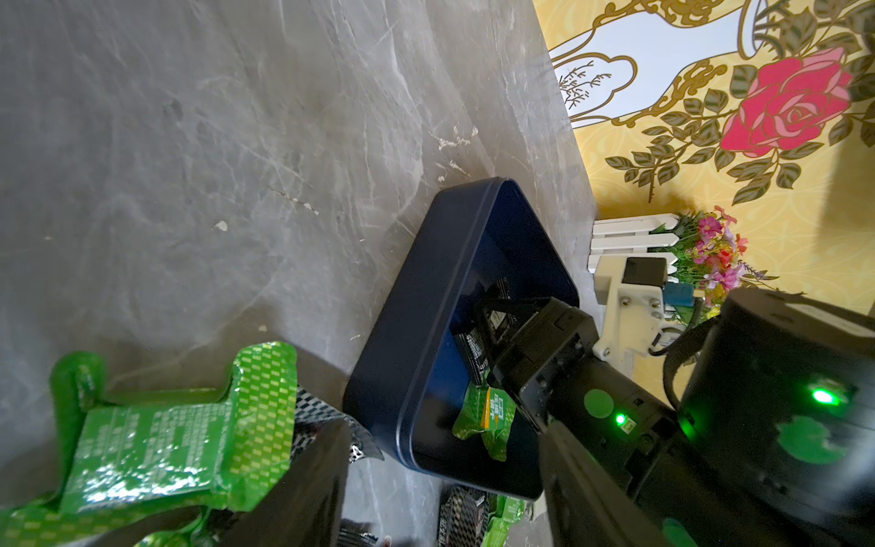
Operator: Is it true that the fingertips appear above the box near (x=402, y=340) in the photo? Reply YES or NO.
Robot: NO
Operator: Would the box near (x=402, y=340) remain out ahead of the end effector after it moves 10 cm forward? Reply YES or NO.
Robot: NO
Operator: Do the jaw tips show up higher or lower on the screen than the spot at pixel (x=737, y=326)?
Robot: lower
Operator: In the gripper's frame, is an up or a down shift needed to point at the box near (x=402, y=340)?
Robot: down
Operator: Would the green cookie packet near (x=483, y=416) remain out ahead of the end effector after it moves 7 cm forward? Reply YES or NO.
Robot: YES
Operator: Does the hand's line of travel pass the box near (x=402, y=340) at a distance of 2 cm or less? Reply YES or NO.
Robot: NO
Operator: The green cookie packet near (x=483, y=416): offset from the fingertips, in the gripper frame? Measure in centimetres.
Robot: 3.7 cm right, 13.4 cm down, 11.3 cm forward
